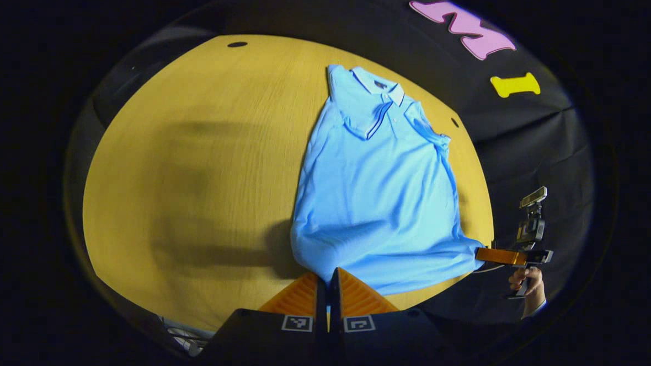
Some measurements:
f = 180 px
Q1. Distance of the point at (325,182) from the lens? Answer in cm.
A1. The camera is 20.8 centimeters from the point at (325,182).

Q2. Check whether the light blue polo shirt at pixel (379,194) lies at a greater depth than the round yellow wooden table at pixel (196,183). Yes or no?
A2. yes

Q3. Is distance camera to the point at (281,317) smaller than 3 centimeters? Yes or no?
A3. no

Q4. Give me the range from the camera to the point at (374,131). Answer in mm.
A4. Approximately 278 millimeters.

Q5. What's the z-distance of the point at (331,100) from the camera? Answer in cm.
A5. Looks like 27.6 centimeters.

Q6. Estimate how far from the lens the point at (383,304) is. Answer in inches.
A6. The depth is 2.9 inches.

